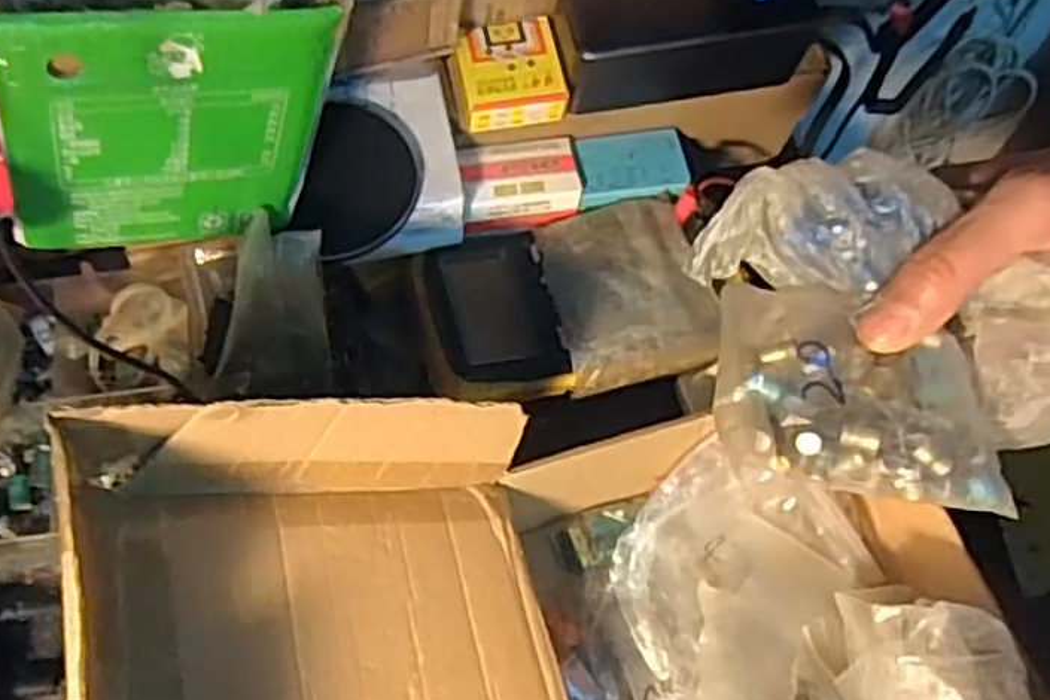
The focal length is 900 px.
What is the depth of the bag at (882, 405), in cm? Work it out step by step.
Edges: (712, 407), (999, 453)
Real span ≈ 10.2 cm
Apparent span = √((999 − 712)² + (453 − 407)²) = 291 px
Depth = focal length × real span / apparent span = 900 × 10.2 / 291 = 31.5 cm
